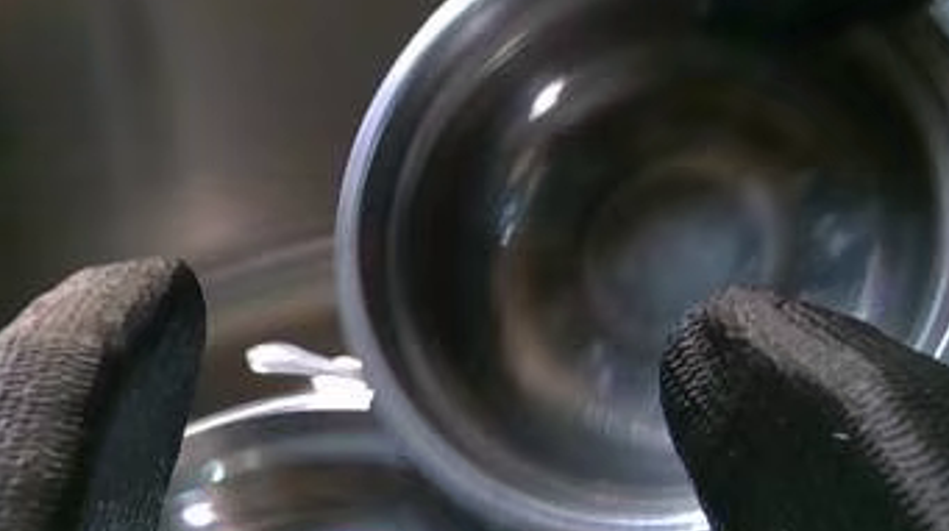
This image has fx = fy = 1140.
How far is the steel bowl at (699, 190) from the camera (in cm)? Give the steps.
Real size ≈ 13.6 cm
Edges: (402, 441), (902, 20)
Size in the image = √((902 − 402)² + (441 − 20)²) = 654 px
Distance = focal length × real size ÷ size in the image = 1140 × 13.6 ÷ 654 = 23.7 cm
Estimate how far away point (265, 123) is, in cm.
54.3
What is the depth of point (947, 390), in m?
0.073
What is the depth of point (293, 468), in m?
0.363
